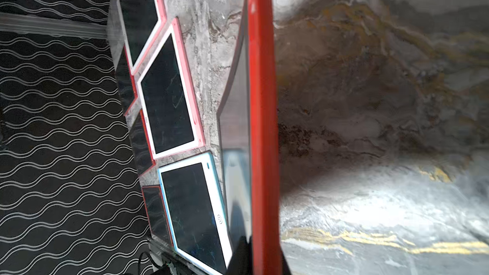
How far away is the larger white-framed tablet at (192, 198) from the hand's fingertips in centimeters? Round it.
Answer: 31 cm
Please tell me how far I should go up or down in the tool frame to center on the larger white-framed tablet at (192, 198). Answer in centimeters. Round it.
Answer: 18 cm down
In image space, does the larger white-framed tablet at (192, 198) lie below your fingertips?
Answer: no
